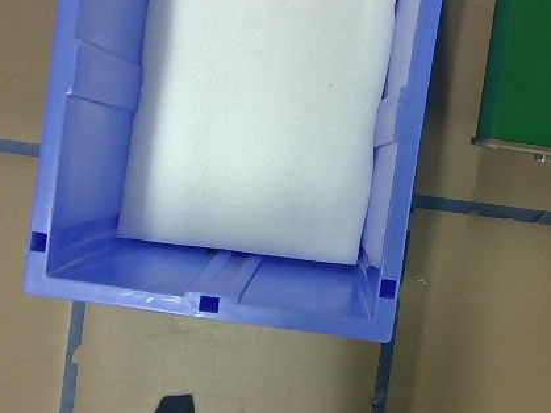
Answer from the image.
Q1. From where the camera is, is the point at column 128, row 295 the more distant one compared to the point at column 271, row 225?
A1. No.

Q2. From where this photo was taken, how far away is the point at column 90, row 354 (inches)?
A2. The camera is 19.3 inches from the point at column 90, row 354.

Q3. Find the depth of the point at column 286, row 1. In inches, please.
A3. Estimated at 16.7 inches.

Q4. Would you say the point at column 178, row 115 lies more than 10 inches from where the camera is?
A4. Yes.

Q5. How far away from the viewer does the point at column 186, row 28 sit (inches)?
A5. Its depth is about 16.9 inches.

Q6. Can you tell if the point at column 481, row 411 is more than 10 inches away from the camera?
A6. Yes.

